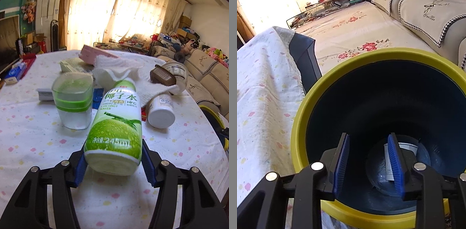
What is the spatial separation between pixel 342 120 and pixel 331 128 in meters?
0.025

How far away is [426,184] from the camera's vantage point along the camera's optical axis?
0.205 feet

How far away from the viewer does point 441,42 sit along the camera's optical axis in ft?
2.110

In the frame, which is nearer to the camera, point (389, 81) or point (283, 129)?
point (283, 129)

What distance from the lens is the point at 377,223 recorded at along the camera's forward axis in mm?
104

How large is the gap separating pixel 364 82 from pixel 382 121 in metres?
0.075

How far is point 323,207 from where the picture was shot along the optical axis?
0.406 feet

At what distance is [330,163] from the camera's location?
8.8 cm

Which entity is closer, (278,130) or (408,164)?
(408,164)

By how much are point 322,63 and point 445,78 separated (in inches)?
42.11

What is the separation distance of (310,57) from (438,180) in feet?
1.597

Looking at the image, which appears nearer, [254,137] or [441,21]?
[254,137]

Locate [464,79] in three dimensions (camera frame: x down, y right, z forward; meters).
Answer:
(-0.039, 0.134, 0.142)

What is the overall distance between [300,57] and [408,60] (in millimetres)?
329

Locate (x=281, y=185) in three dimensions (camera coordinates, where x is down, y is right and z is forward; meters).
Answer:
(0.039, -0.039, 0.071)

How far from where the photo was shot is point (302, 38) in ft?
1.272

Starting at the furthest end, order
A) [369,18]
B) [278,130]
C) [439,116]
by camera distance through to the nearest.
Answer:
[369,18], [439,116], [278,130]

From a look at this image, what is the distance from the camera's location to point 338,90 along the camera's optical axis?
235 millimetres

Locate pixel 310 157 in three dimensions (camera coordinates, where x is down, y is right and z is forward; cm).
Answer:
(5.5, -5.3, 18.3)

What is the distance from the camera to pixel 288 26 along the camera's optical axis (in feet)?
6.972

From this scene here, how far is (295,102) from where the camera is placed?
0.244 metres

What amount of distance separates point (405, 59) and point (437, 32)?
67.7 cm

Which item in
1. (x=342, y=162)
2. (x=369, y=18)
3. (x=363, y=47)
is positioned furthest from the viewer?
(x=369, y=18)
